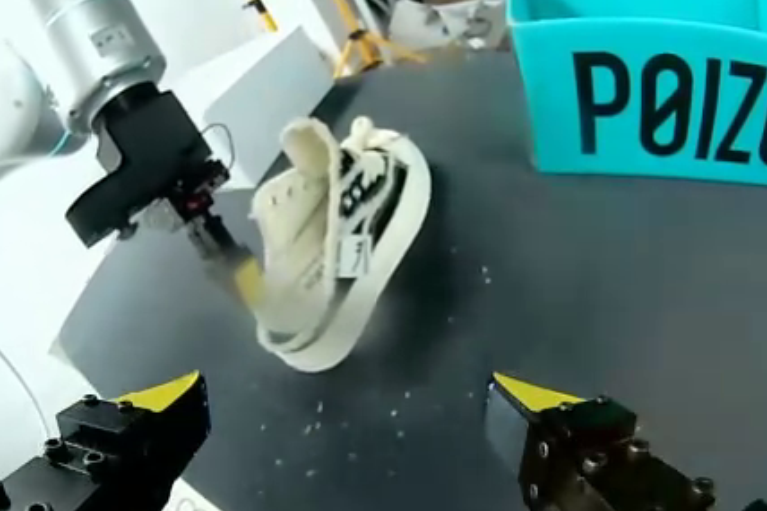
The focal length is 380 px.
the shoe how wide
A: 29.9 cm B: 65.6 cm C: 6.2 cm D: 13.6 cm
D: 13.6 cm
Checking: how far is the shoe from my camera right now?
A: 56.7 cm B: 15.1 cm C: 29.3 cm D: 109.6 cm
C: 29.3 cm
